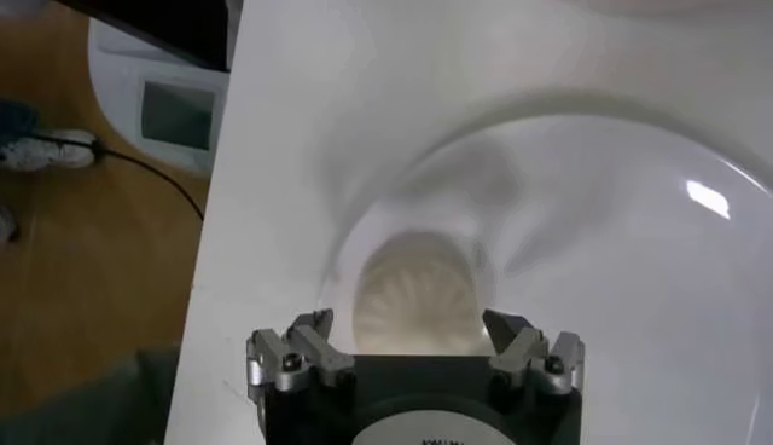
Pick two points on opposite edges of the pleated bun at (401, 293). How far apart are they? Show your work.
Actual size ≈ 7.5 cm
Edge pixels: (355, 293), (476, 293)
Size in the image = 476 - 355 = 121 px
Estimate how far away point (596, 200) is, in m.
0.245
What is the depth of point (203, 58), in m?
0.772
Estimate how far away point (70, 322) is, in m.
1.156
